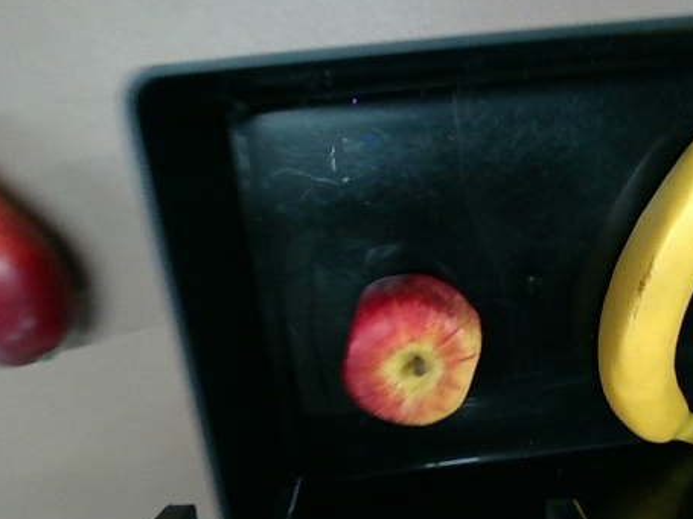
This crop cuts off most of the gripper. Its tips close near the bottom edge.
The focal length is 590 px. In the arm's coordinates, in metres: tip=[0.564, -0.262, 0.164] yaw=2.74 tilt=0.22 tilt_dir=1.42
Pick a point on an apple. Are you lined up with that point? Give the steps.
Apple: at (416, 331)
Going straight down, the gripper lands at: (376, 358)
Gap right in the picture ≈ 0.019 m
Gap up in the picture ≈ 0.012 m
Picture right, in the arm's axes = (cos(yaw), sin(yaw)) = (cos(2.74), sin(2.74)) = (-0.920, 0.391)
Picture up, in the arm's axes = (-sin(yaw), cos(yaw)) = (-0.391, -0.920)
Move = gap right × picture right + gap up × picture up = 0.019 × (-0.920, 0.391) + 0.012 × (-0.391, -0.920) = (-0.022, -0.004) m
Goal = tip + move = (0.564, -0.262) + (-0.022, -0.004) = (0.542, -0.266) m
Length of the move = √((-0.022)² + (-0.004)²) = 0.022 m
Lined up (within 0.02 m)? 0.022 ≥ 0.02, so no
